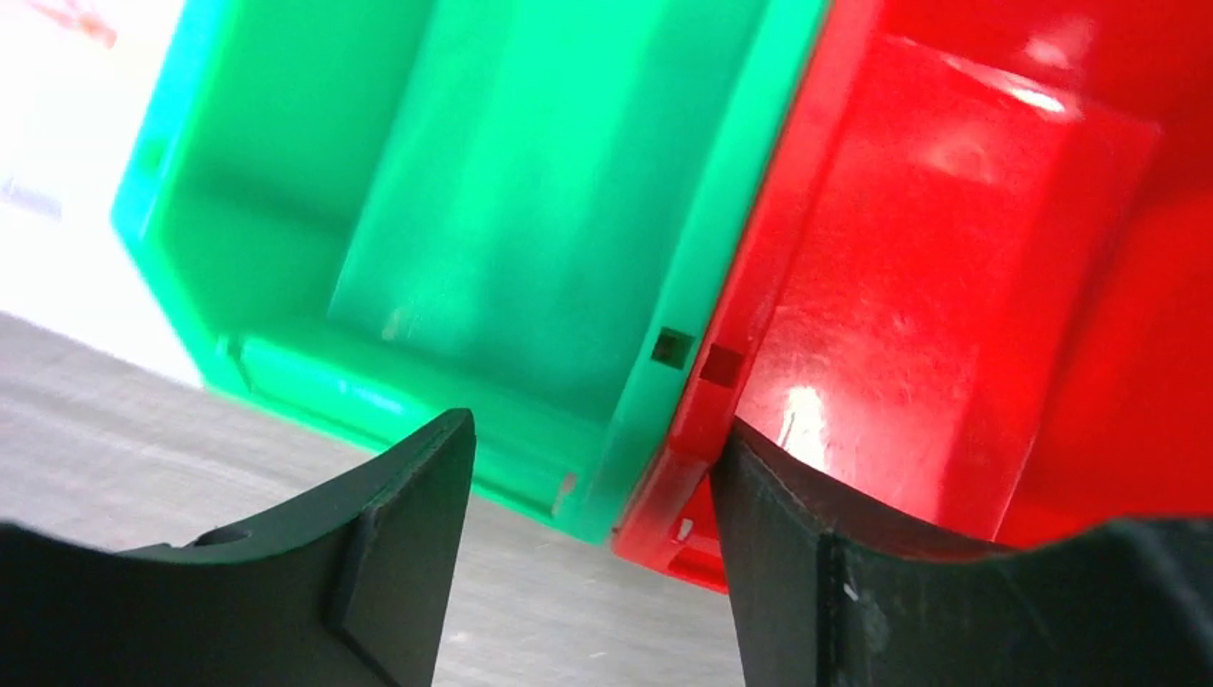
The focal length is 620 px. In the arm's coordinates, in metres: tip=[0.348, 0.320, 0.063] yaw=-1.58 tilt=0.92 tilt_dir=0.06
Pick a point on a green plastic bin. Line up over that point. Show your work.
Green plastic bin: pixel (439, 185)
Spot straight below the gripper: (601, 416)
Error right in the image ≈ -0.052 m
Error up in the image ≈ 0.074 m
Image right, in the arm's axes = (cos(yaw), sin(yaw)) = (cos(-1.58), sin(-1.58)) = (-0.009, -1.000)
Image up, in the arm's axes = (-sin(yaw), cos(yaw)) = (1.000, -0.009)
Move = error right * image right + error up * image up = -0.052 * (-0.009, -1.000) + 0.074 * (1.000, -0.009) = (0.074, 0.051) m
New position = tip + move = (0.348, 0.320) + (0.074, 0.051) = (0.422, 0.371) m
Length of the move = sqrt(0.074^2 + 0.051^2) = 0.090 m
Lined up before moving (within 0.02 m)? 0.090 >= 0.02, so no
